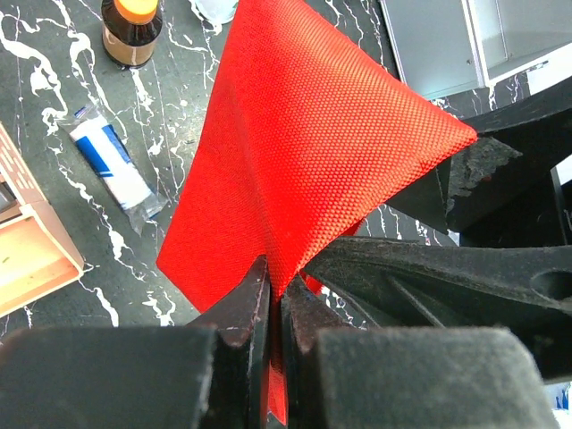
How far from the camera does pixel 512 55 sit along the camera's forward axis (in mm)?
566

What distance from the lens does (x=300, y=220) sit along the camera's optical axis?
0.118m

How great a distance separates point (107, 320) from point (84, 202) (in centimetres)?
11.7

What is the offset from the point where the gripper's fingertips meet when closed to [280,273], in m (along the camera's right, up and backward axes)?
(0.002, 0.000, 0.033)

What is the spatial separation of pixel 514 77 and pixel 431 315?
2.174 ft

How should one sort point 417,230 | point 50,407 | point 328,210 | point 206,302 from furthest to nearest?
1. point 417,230
2. point 206,302
3. point 328,210
4. point 50,407

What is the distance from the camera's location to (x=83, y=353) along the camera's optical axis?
0.032 metres

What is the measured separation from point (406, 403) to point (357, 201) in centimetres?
8.8

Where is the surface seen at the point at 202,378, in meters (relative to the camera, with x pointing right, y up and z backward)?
(-0.007, -0.016, -0.033)

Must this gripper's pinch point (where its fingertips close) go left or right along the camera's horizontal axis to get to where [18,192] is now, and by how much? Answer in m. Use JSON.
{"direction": "left", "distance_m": 0.171}

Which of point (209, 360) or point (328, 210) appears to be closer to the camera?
point (209, 360)

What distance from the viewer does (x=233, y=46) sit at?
152 millimetres

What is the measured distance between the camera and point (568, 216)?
0.129m

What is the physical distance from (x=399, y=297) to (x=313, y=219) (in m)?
0.041

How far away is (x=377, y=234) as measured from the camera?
0.488m

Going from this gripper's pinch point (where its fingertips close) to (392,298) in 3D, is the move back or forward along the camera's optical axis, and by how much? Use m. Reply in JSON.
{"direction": "back", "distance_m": 0.027}

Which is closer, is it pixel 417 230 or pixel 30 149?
pixel 30 149

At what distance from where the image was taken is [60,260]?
0.317 meters

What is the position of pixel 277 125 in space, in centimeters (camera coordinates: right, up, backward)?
(-0.1, 3.4, -13.0)

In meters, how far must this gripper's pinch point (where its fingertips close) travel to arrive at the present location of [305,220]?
0.039

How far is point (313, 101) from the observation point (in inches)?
4.93

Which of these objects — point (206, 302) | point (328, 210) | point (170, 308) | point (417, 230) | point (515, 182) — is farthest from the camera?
point (417, 230)

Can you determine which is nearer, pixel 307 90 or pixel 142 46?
pixel 307 90

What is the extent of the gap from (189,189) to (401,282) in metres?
0.114

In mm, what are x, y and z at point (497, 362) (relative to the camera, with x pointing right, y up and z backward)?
(20, -13, -31)

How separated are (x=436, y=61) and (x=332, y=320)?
17.49 inches

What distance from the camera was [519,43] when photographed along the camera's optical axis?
55.0 centimetres
